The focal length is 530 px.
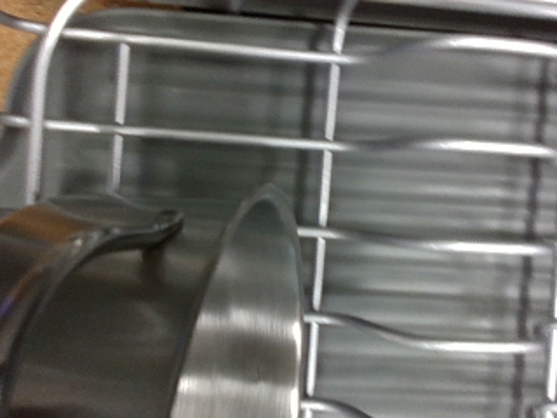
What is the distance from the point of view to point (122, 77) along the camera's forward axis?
18.0 cm

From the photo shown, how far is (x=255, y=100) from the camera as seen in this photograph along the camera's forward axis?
0.205 metres

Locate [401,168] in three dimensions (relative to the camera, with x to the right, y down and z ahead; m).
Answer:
(0.045, -0.016, 0.209)

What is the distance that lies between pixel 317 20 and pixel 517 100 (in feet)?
0.280

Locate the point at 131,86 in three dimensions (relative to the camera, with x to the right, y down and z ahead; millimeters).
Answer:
(-59, -46, 201)

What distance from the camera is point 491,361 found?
21.4 centimetres

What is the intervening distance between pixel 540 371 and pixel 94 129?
193mm

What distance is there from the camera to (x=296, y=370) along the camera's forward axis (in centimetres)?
18.1

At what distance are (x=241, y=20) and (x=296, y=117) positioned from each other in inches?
1.62

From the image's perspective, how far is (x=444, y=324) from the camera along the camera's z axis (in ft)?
0.697

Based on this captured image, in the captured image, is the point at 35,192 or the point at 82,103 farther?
the point at 82,103

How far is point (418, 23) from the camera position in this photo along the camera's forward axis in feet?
0.670

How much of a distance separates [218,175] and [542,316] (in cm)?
14.1

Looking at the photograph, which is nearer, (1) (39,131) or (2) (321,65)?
(1) (39,131)

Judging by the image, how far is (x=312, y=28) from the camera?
0.659 ft

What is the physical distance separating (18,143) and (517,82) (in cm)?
19.2

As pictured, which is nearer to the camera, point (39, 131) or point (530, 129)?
point (39, 131)

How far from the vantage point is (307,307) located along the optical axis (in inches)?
7.53

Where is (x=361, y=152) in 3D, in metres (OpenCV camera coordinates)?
(0.029, -0.022, 0.208)

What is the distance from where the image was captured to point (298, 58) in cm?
18.3

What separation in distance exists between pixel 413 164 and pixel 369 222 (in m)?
0.028
